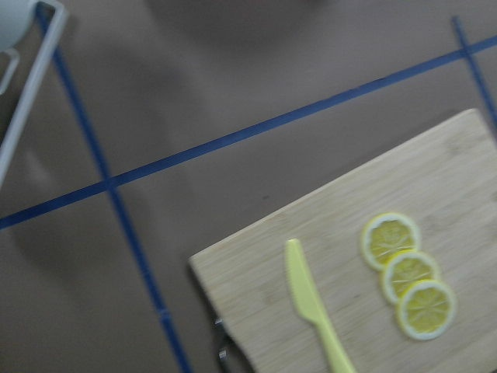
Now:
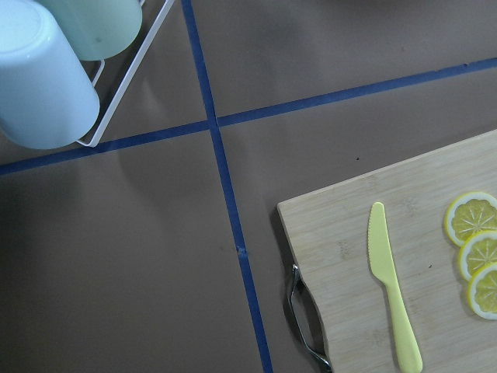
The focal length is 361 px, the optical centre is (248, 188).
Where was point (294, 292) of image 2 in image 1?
[225, 348]
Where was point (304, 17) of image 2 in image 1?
[189, 63]
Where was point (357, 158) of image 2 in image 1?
[265, 197]
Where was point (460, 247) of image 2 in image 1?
[382, 271]
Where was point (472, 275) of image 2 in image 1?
[399, 298]
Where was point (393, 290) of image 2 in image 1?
[324, 327]
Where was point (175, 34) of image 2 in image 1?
[55, 98]
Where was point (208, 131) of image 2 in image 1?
[105, 193]
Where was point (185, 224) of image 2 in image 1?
[94, 297]
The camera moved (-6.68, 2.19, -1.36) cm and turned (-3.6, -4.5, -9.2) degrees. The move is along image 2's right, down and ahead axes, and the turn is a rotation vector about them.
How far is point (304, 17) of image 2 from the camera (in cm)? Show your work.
Match in image 1: (189, 63)
Lens distortion: small
With the camera's turn undone = (189, 63) rotated by (3.6, 4.5, 9.2) degrees = (239, 32)
Disparity in x = 239 - 304 = -65 px
Pixels from centre = 239 - 248 = -9 px
Depth = (focal length · move right - pixels from centre · move ahead) / disparity = (361 · (-6.68) - (-9) · (-1.36)) / (-65) = (-2411.48 - 12.24) / (-65) = -2423.72 / (-65) = 37.3 cm
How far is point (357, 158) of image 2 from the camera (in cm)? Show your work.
Match in image 1: (265, 197)
Lens distortion: small
With the camera's turn undone = (265, 197) rotated by (3.6, 4.5, 9.2) degrees = (294, 179)
Disparity in x = 294 - 357 = -63 px
Pixels from centre = 294 - 248 = 46 px
Depth = (focal length · move right - pixels from centre · move ahead) / disparity = (361 · (-6.68) - 46 · (-1.36)) / (-63) = (-2411.48 - (-62.56)) / (-63) = -2348.92 / (-63) = 37.3 cm
